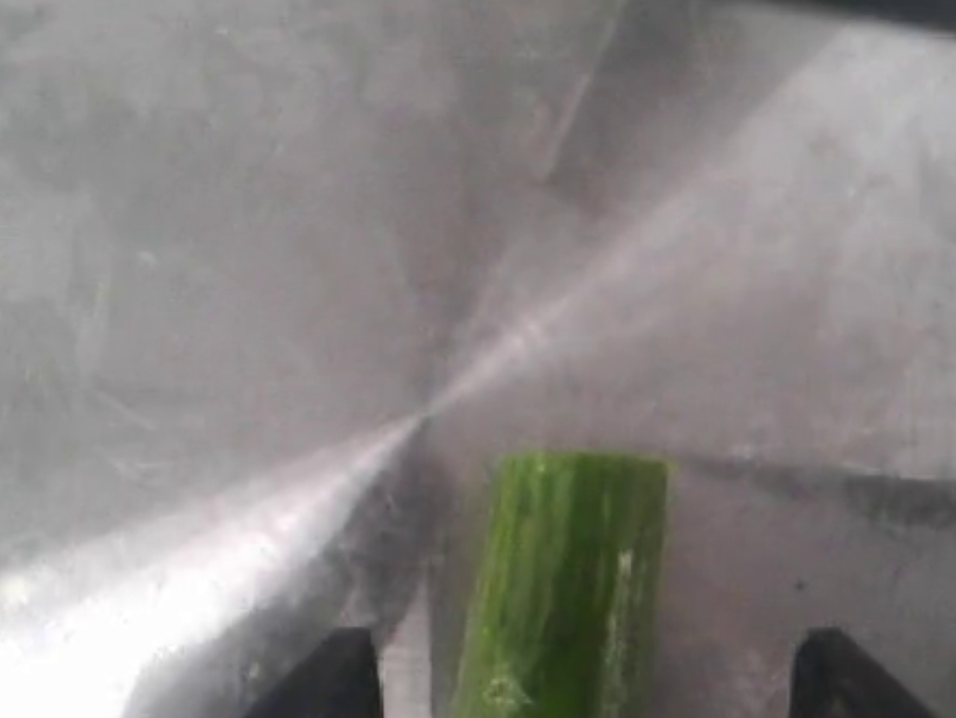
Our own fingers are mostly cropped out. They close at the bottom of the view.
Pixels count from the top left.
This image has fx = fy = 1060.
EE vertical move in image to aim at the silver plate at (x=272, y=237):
up
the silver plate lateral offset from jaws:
left: 1.8 inches
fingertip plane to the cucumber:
0.9 inches
